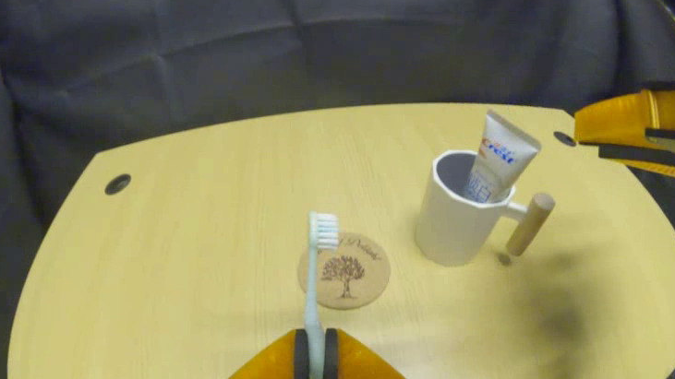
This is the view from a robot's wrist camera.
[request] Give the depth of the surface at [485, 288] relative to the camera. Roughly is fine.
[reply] About 11in.
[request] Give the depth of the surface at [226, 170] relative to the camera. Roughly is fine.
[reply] About 17in.
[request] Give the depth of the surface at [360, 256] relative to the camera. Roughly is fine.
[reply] About 12in.
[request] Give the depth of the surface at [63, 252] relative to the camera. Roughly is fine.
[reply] About 12in.
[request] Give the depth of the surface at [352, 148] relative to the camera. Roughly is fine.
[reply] About 19in.
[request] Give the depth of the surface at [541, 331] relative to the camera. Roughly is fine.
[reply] About 9in.
